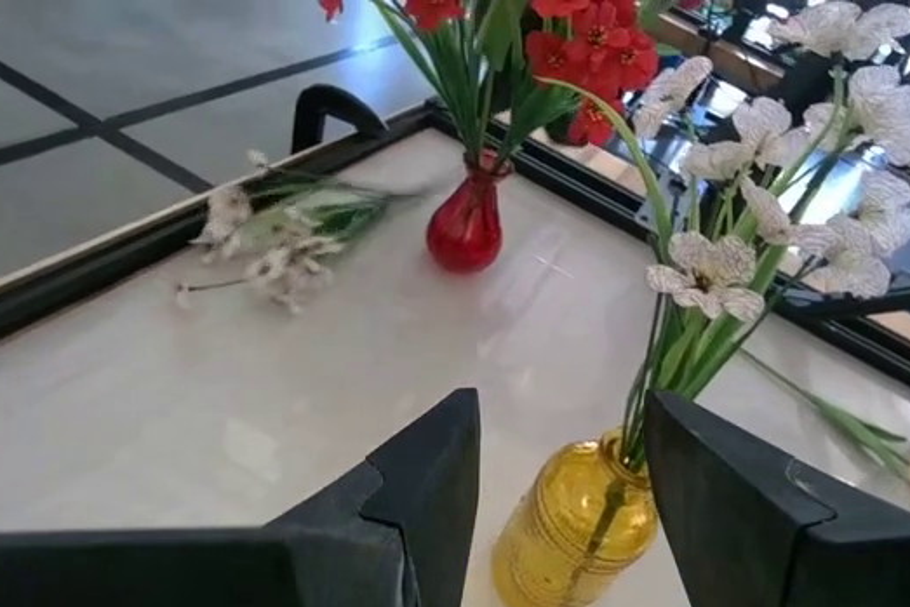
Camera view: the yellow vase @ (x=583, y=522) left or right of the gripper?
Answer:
right
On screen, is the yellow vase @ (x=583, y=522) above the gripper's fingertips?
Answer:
no
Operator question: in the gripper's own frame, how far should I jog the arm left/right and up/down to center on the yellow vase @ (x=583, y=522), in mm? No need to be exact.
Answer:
24 mm to the right; 125 mm down
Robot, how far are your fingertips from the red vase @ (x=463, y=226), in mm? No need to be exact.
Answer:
388 mm
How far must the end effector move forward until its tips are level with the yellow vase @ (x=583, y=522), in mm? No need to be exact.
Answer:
119 mm
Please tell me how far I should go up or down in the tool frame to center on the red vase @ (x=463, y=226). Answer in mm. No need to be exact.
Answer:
36 mm down
